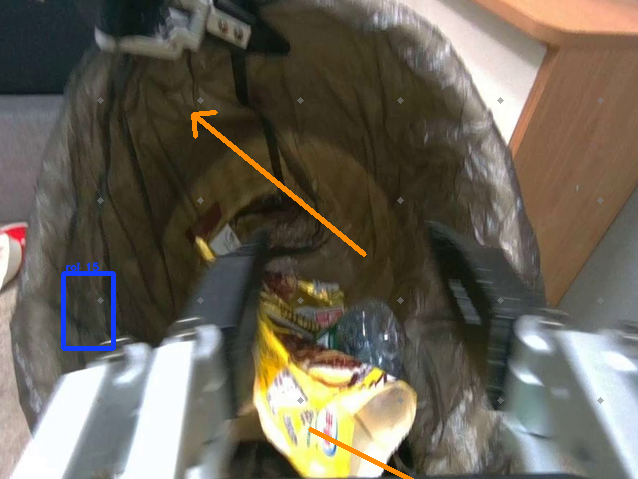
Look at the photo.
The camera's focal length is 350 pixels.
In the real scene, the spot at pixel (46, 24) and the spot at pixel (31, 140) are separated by 0.15 m, point to point.
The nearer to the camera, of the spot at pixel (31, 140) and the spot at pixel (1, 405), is the spot at pixel (1, 405).
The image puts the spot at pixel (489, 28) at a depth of 0.40 m.
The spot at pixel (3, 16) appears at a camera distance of 0.51 m.
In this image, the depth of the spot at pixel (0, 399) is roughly 0.44 m.
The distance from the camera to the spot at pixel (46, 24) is 0.53 m.
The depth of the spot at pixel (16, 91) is 0.55 m.
